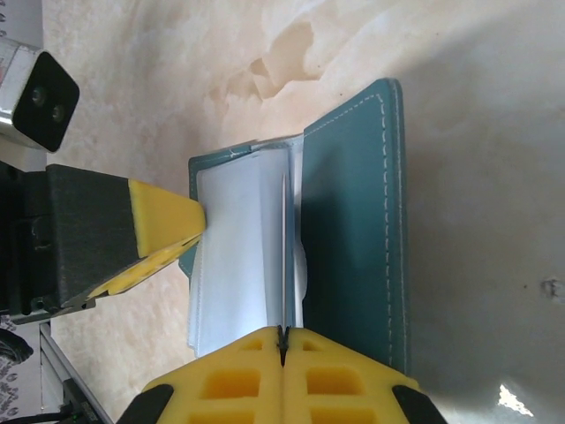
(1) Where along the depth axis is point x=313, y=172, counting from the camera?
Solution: 0.12 metres
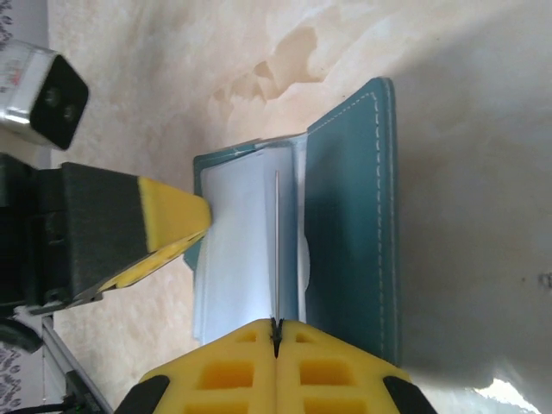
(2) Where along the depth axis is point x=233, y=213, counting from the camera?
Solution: 0.17 metres
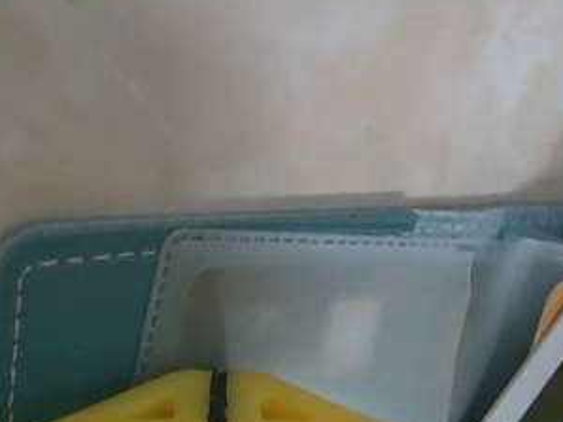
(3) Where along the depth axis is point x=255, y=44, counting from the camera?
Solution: 0.08 metres
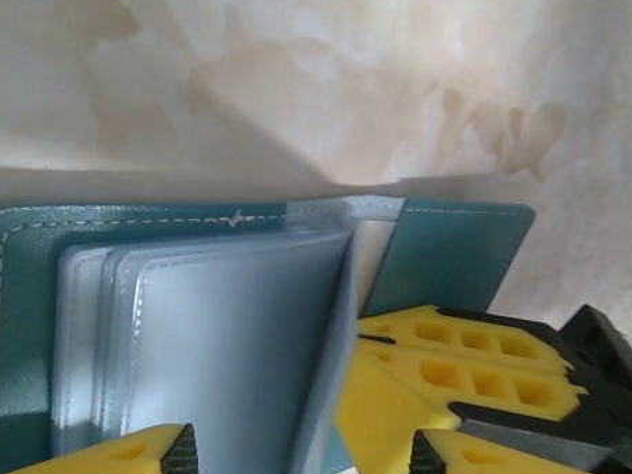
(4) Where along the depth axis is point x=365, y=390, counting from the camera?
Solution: 0.14 metres
